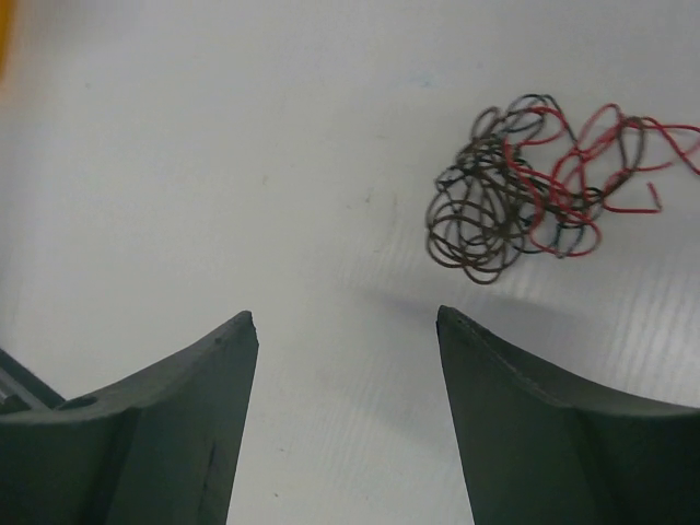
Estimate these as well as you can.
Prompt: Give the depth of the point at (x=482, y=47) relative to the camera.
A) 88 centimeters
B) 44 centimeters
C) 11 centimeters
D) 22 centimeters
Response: D)

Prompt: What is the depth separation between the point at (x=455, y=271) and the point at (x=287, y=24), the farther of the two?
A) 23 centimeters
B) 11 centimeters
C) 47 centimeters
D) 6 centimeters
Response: D)

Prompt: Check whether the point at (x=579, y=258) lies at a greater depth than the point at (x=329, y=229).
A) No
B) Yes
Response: A)

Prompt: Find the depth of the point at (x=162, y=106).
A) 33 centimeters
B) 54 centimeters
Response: A)

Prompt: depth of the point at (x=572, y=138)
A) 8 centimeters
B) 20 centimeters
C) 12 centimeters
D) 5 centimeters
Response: B)

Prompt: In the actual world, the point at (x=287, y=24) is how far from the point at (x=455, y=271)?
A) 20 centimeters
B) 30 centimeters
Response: A)

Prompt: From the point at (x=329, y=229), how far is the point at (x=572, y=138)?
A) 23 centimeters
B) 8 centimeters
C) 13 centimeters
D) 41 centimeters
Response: C)

